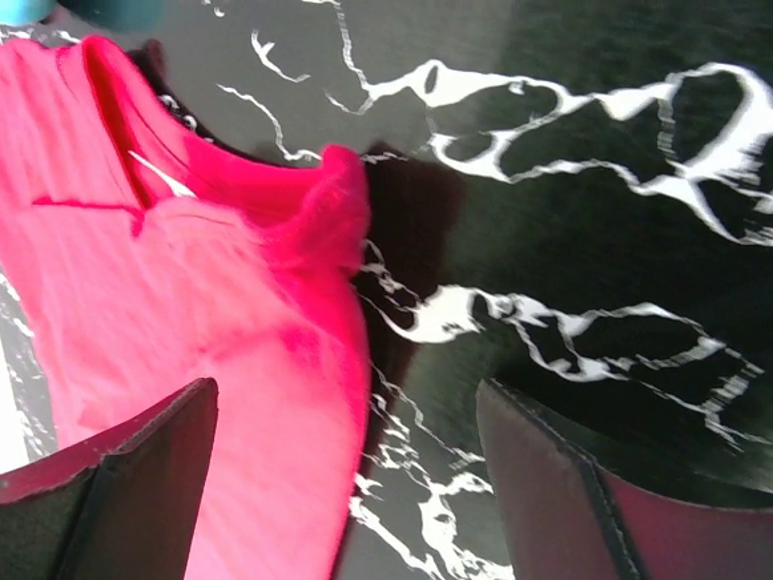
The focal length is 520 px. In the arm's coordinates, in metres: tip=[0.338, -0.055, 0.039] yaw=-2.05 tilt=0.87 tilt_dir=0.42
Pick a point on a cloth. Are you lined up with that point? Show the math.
Cloth: at (168, 260)
Spot straight below the gripper: (407, 360)
Error right in the image ≈ -0.120 m
Error up in the image ≈ 0.016 m
Image right, in the arm's axes = (cos(yaw), sin(yaw)) = (cos(-2.05), sin(-2.05)) = (-0.461, -0.887)
Image up, in the arm's axes = (-sin(yaw), cos(yaw)) = (0.887, -0.461)
Move = error right × image right + error up × image up = -0.120 × (-0.461, -0.887) + 0.016 × (0.887, -0.461) = (0.070, 0.099) m
Goal = tip + move = (0.338, -0.055) + (0.070, 0.099) = (0.408, 0.044) m
Length of the move = √(0.070² + 0.099²) = 0.121 m
Lined up (within 0.02 m)? 0.121 ≥ 0.02, so no
